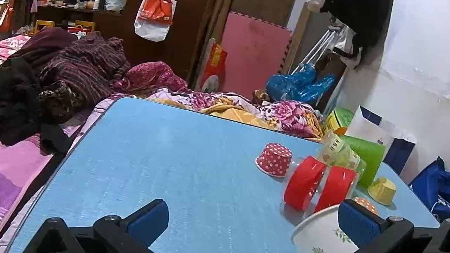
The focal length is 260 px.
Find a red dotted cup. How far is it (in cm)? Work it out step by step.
Location: (274, 157)
Edge pixels: (267, 174), (281, 145)
Size in the image = sqrt((281 - 267)^2 + (174 - 145)^2) = 32 px
Actual size: about 4.5 cm
Depth = focal length * actual size / size in the image = 260 * 4.5 / 32 = 36.6 cm
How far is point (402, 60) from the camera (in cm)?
108.1
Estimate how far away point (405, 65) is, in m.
1.050
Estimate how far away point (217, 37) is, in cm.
252.5
